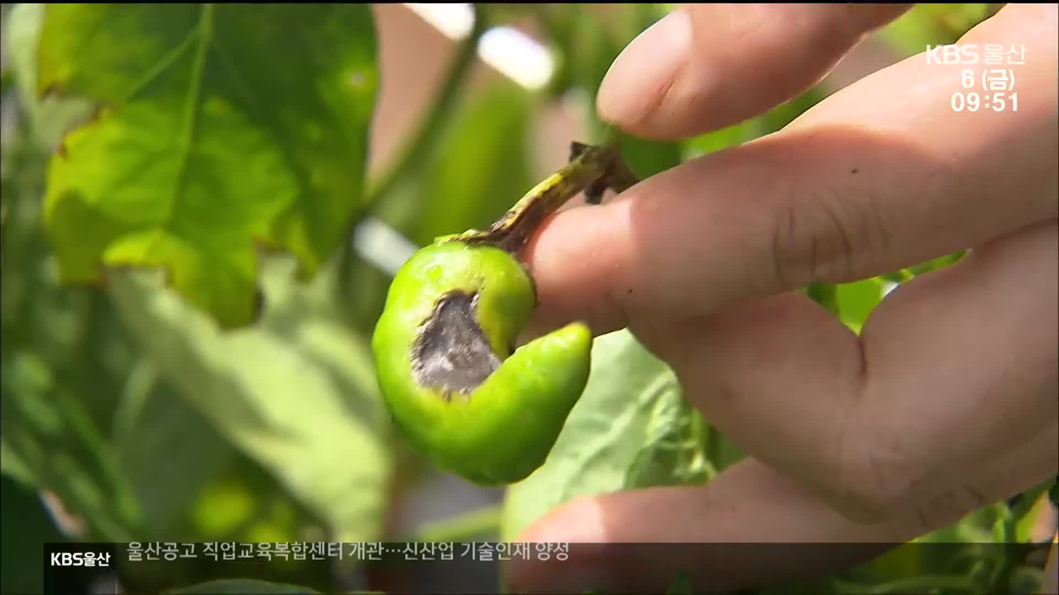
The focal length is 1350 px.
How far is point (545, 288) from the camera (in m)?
0.143
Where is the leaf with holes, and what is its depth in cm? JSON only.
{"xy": [615, 436], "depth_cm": 19.7}
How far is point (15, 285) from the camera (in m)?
0.256
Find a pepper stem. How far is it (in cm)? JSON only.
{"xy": [557, 193], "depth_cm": 14.8}
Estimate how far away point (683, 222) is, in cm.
13.9
